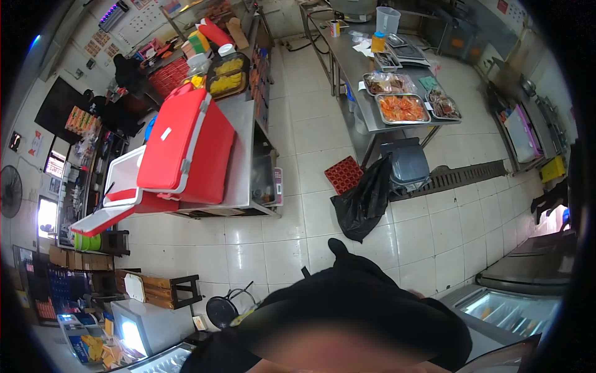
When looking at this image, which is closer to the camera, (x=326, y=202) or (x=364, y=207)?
(x=364, y=207)

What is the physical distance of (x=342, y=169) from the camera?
1605 mm

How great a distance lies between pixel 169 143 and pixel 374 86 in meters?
1.086

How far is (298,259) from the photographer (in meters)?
1.559

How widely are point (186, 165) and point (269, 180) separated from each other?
80.9 cm

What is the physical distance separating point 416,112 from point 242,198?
1045mm

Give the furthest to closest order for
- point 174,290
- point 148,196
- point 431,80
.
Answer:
point 174,290
point 431,80
point 148,196

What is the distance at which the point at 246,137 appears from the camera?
1.066 metres

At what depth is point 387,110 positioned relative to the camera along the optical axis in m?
0.850

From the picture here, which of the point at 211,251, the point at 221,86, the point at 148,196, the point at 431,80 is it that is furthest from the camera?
the point at 211,251

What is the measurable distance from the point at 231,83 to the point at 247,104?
0.252 metres

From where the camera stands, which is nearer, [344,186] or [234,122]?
[234,122]

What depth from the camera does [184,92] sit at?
91.6cm

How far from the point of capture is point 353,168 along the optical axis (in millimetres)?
1590

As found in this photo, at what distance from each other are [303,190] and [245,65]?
1.183 m

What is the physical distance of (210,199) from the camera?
3.070ft

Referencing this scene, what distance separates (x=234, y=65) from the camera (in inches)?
49.99

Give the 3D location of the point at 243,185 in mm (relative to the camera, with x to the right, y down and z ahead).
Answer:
(-252, -12, 996)

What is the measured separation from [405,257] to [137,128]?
4.133m

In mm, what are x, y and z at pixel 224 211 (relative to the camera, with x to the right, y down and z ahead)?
(-566, 201, 1554)

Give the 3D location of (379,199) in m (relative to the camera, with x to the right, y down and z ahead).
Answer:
(0.635, 0.078, 1.269)

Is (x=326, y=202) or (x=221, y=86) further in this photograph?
(x=326, y=202)

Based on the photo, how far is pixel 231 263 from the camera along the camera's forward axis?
1.693 meters
